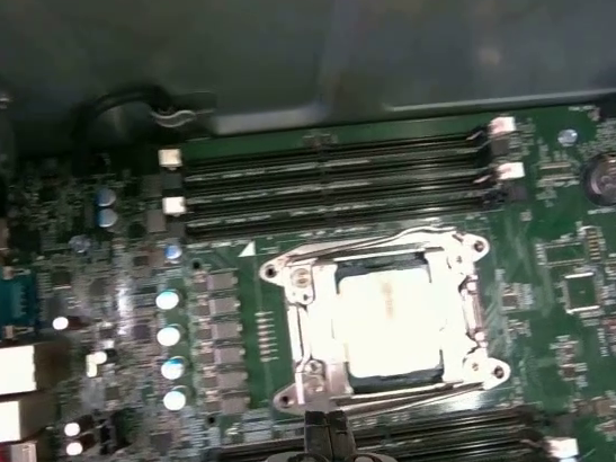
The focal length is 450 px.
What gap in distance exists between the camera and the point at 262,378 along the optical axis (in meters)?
0.19

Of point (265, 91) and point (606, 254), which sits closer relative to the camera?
point (265, 91)

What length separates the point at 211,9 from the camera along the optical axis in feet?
0.42

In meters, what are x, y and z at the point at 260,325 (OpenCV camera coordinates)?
(-0.020, 0.041, 0.190)

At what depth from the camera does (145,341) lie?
0.19 m

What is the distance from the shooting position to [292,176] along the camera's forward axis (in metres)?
0.20

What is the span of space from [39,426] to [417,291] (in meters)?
0.16

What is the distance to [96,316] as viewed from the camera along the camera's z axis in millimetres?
186

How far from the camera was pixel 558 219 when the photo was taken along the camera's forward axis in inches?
8.20

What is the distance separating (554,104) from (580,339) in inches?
4.40

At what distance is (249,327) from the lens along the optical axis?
190 mm

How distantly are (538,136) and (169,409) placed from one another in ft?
0.68

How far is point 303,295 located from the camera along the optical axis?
19.0 centimetres

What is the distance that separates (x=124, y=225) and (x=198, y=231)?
0.03 meters

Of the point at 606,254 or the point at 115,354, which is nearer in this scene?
the point at 115,354

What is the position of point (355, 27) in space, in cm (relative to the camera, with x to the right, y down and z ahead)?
(1.5, -6.4, 14.3)

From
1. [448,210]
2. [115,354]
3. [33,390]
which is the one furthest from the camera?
[448,210]

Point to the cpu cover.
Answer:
[312, 337]
